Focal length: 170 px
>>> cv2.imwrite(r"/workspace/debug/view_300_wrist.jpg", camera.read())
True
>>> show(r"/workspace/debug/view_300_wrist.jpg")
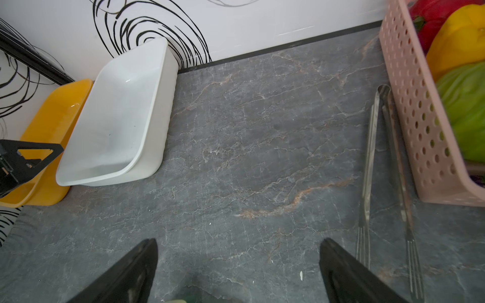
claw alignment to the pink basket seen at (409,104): 206 millimetres right and 43 millimetres up
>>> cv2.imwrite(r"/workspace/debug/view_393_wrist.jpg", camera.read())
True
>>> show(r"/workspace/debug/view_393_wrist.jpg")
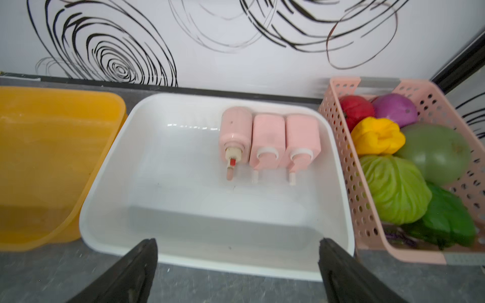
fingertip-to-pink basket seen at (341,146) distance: 270 millimetres
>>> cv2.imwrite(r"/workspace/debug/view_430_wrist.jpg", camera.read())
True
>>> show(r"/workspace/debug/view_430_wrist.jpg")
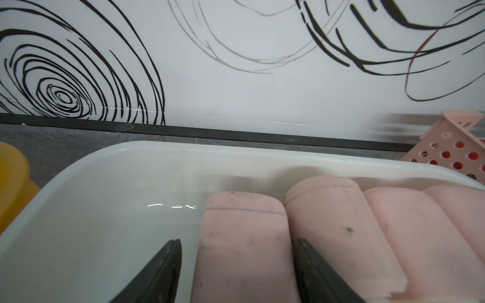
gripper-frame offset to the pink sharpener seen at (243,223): 3 millimetres right, 10 millimetres up and 7 millimetres forward
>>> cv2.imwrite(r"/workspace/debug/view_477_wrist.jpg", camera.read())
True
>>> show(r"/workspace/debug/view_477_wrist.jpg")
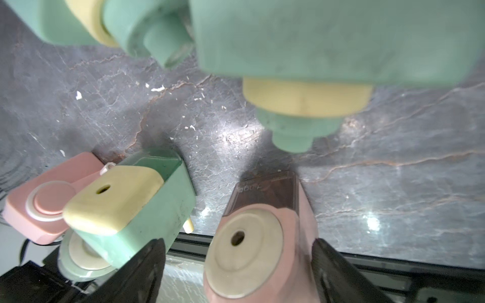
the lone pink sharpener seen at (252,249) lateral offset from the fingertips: 7 millimetres right
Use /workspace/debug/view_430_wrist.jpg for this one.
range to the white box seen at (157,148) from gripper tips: 94 millimetres
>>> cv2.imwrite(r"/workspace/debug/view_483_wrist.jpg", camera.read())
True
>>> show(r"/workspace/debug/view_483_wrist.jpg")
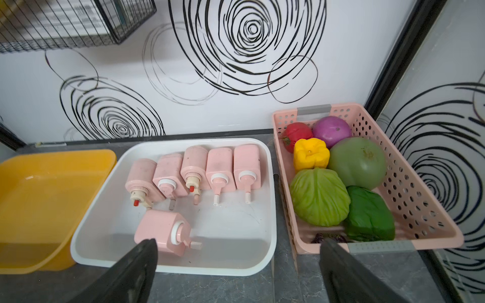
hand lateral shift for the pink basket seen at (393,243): 203 millimetres right
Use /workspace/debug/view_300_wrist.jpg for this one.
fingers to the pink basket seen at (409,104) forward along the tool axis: 144 millimetres
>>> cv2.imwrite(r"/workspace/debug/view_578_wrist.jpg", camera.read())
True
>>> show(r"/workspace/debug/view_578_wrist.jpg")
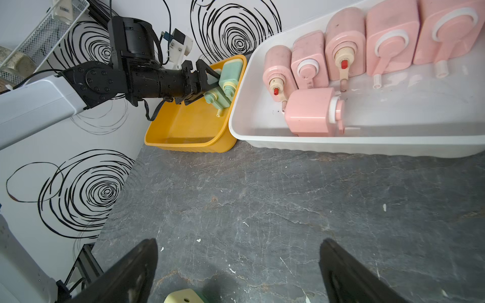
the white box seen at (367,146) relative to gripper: 156 millimetres right, 1 millimetre up and 123 millimetres forward
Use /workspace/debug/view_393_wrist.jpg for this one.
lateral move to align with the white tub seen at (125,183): 189 millimetres left
